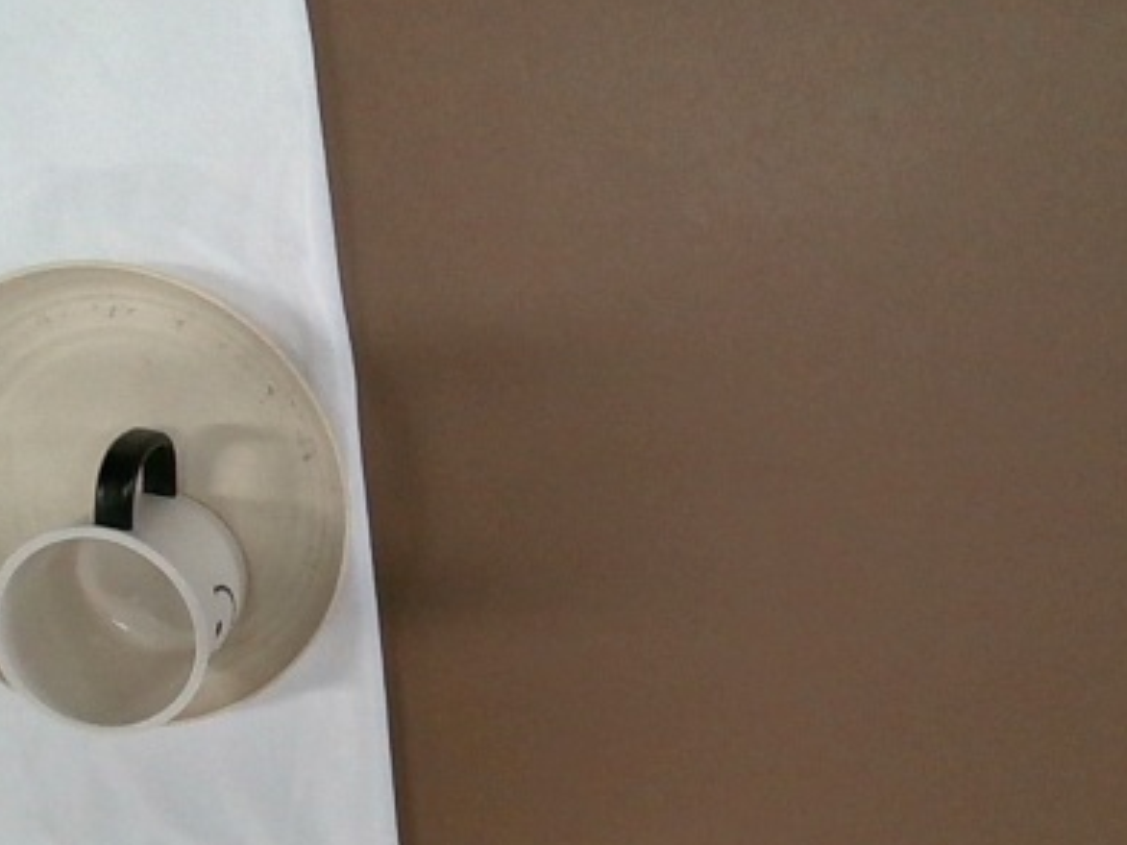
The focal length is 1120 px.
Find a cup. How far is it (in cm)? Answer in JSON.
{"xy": [108, 618], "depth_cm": 56.7}
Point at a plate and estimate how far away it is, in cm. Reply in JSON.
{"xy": [67, 356], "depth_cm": 52.5}
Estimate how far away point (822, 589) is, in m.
0.562
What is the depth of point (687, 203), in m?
0.506
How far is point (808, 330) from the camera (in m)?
0.522
